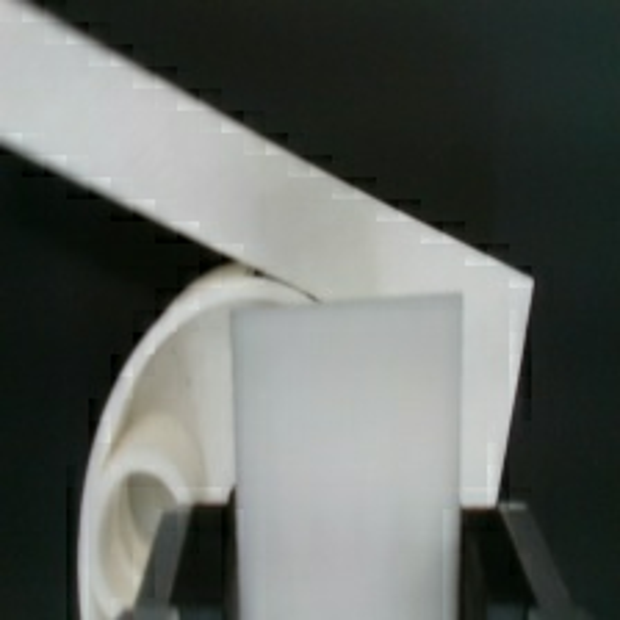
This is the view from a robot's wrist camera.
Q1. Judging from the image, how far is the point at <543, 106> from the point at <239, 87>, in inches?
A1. distance from the point at <543, 106> to the point at <239, 87> is roughly 4.3 inches

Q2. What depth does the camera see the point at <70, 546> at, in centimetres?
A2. Relative to the camera, the point at <70, 546> sits at a depth of 15.7 centimetres.

